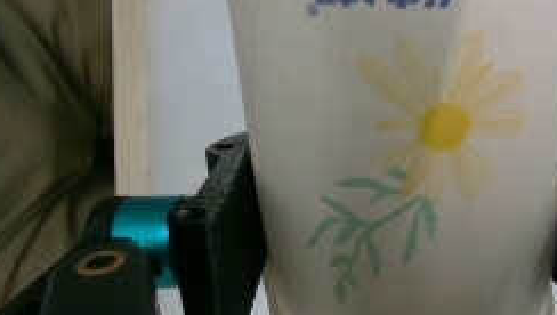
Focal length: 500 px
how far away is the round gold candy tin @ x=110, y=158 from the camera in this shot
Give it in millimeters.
no round gold candy tin in view

Point to the thin white flower-printed paper cup.
x=414, y=149

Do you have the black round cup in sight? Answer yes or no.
no

